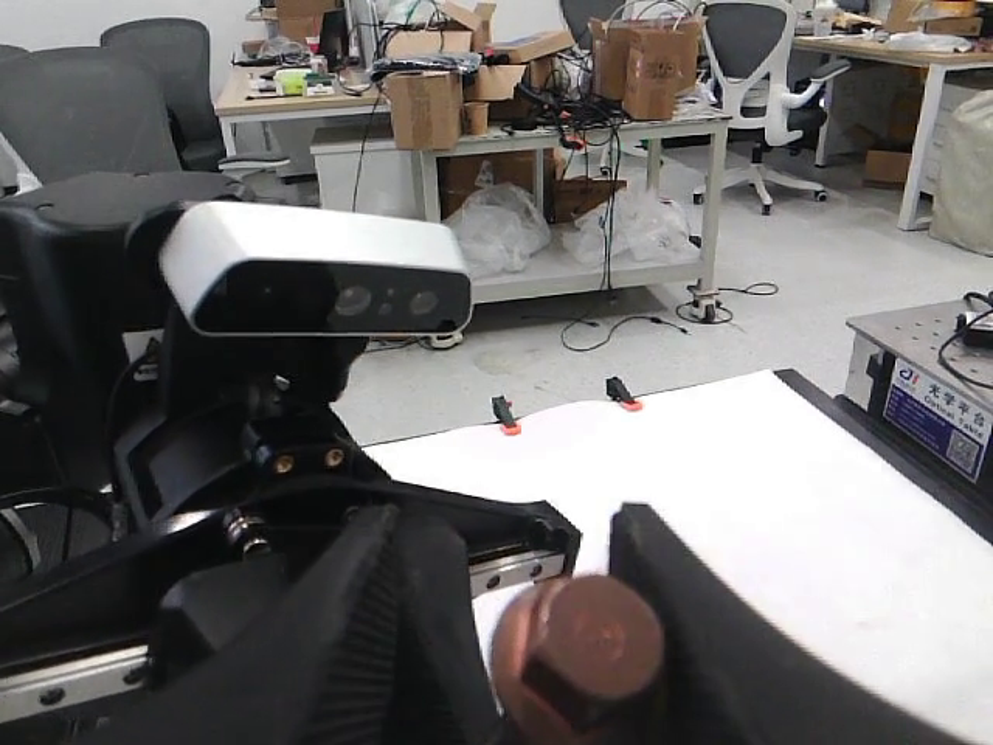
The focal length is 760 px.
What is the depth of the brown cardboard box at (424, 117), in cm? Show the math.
Physical size ≈ 19.5 cm
Edge pixels: (424, 72), (424, 148)
Apparent size = 148 - 72 = 76 px
Depth = focal length * physical size / apparent size = 760 * 19.5 / 76 = 195.0 cm
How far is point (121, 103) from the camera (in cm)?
215.6
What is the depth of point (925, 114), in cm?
290.7
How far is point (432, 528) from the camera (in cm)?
15.1
